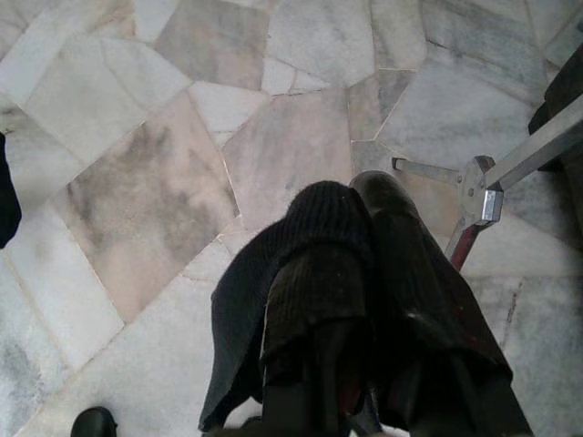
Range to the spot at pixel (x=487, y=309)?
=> Along the camera's viewing axis, the spot at pixel (x=487, y=309) is 27.7in out.
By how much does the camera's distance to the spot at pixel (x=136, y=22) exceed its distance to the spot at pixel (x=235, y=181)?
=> How much farther the spot at pixel (x=136, y=22) is than the spot at pixel (x=235, y=181) from the camera: 5.6in.
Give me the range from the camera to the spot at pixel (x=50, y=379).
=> From the viewpoint of this photo, the spot at pixel (x=50, y=379) is 24.9in away.
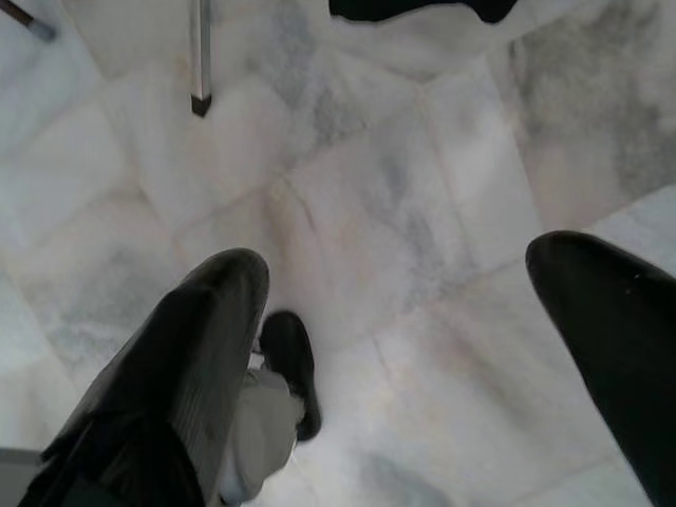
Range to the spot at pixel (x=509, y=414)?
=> Along the camera's viewing axis, the spot at pixel (x=509, y=414) is 24.8in out.
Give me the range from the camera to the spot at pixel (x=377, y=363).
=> From the viewpoint of this photo, the spot at pixel (x=377, y=363) is 25.1in away.
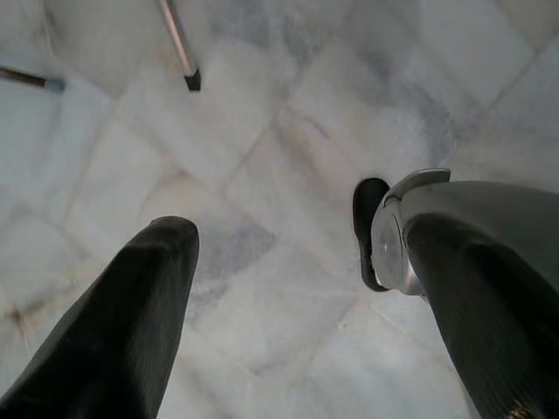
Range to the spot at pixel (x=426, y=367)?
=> Along the camera's viewing axis, the spot at pixel (x=426, y=367) is 24.6in out.
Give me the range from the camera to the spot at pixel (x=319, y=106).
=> From the viewpoint of this photo, the spot at pixel (x=319, y=106) is 24.0in away.
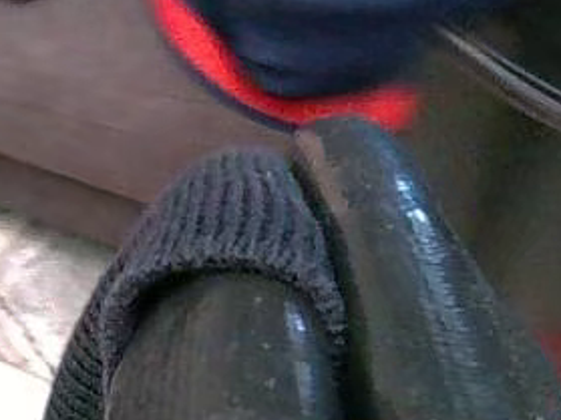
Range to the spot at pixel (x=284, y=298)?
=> Along the camera's viewing axis, the spot at pixel (x=284, y=298) is 2.5in out.
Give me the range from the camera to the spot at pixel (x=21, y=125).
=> From the viewpoint of this photo, the spot at pixel (x=21, y=125) is 36.7in away.
